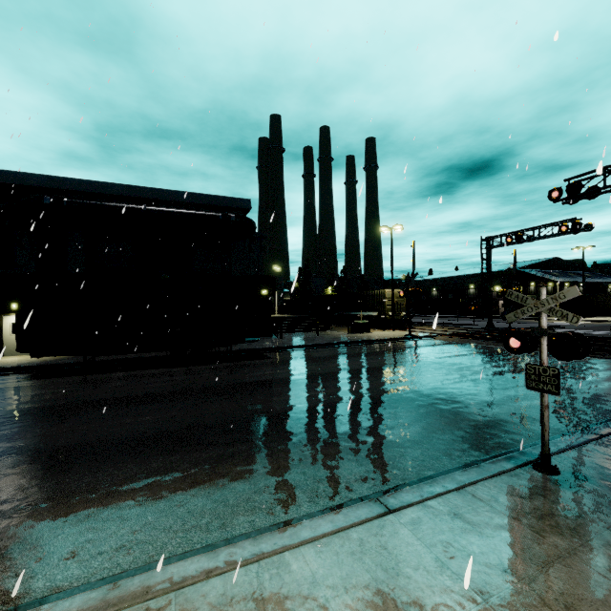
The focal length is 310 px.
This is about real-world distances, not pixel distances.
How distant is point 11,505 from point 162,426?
3.09 m

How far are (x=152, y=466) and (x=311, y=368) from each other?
8875 millimetres

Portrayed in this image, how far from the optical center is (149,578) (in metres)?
2.97

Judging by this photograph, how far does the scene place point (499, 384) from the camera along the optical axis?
1070 cm

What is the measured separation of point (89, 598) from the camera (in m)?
2.77

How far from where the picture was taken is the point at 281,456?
5.89m

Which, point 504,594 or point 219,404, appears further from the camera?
point 219,404

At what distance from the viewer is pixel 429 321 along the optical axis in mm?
43656

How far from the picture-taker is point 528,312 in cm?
487

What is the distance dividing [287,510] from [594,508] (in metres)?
3.94

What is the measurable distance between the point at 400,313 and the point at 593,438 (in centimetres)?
2643

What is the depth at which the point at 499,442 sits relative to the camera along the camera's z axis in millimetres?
6289

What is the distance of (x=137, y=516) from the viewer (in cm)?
427

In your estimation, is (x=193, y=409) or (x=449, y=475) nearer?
(x=449, y=475)

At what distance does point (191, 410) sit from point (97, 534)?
15.4ft

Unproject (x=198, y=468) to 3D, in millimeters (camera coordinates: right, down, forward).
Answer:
(-1945, 2947, 5531)

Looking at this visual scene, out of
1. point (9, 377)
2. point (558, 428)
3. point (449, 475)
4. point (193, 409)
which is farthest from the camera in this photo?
point (9, 377)

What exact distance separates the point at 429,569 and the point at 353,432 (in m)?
3.90

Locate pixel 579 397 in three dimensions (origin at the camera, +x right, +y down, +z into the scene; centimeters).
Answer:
(814, 273, 905)

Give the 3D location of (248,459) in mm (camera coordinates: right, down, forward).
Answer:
(-1079, 2928, 5801)

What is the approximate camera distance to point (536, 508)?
12.7ft

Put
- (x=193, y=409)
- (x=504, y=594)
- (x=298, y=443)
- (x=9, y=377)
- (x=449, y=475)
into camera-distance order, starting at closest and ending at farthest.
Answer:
(x=504, y=594)
(x=449, y=475)
(x=298, y=443)
(x=193, y=409)
(x=9, y=377)

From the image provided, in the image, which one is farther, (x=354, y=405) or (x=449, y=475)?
(x=354, y=405)
